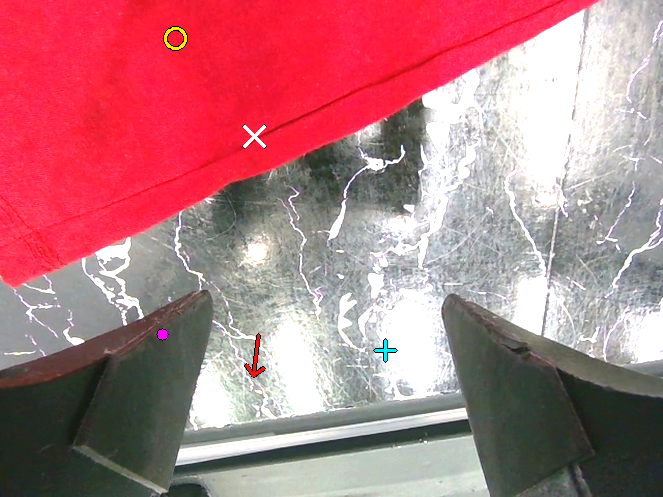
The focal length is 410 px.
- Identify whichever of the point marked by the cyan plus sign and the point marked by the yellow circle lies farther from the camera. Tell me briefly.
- Probably the point marked by the cyan plus sign.
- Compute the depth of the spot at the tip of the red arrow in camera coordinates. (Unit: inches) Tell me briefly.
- 8.9 in.
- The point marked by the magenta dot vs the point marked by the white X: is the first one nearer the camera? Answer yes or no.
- yes
